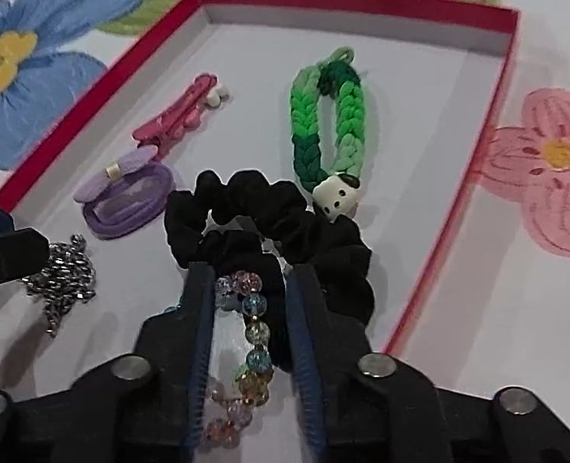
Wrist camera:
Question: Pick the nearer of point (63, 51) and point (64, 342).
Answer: Of point (63, 51) and point (64, 342), nearest the camera position is point (64, 342).

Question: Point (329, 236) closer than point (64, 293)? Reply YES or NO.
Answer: YES.

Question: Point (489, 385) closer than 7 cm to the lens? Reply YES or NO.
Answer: NO.

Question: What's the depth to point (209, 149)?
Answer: The z-distance from the camera to point (209, 149) is 23.2 cm.

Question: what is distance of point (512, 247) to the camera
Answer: Point (512, 247) lies at roughly 16.2 cm from the camera.

